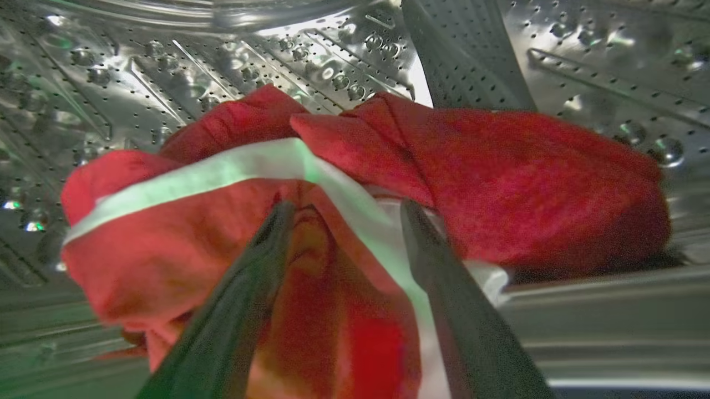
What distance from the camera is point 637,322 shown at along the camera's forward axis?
0.229 ft

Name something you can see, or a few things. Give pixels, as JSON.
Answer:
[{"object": "drum", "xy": [598, 67]}, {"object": "clothes", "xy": [527, 183]}]

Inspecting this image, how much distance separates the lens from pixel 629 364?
0.066 meters

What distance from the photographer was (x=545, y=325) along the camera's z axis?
81 mm

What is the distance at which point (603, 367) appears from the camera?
6.9cm
